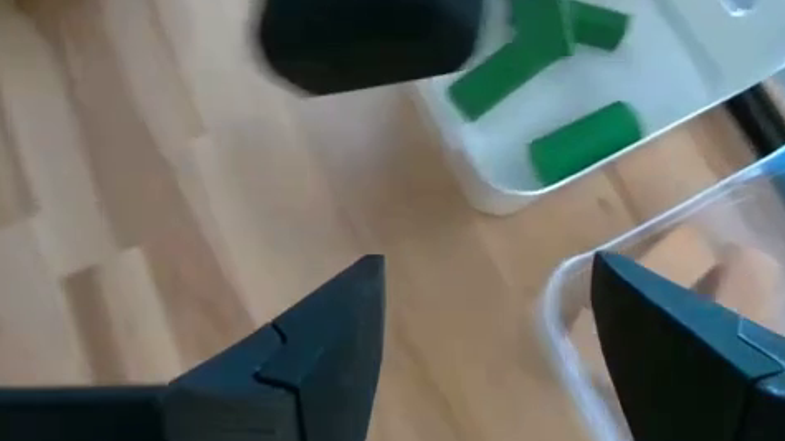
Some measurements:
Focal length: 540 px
Question: alignment move for the white bin at (x=706, y=47)?
Answer: 15.9 cm right, then 1.7 cm up

Question: Is the green bar block at (x=604, y=132) still farther away than 9.9 cm along the line the tool tip is pointing?
Answer: yes

Question: After going 50 cm forward, am I still short of the white bin at (x=706, y=47)?
Answer: no

Question: For the green bar block at (x=604, y=132), what's the left/right correction for the gripper?
Answer: 8.2 cm right

